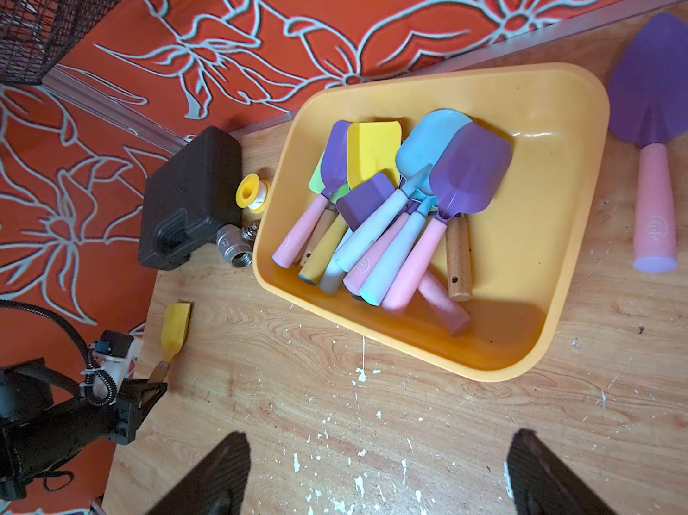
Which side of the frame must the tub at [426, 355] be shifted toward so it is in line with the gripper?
Left

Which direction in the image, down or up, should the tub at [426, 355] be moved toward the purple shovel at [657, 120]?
Up

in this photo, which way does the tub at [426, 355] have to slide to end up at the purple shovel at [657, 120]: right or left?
Right

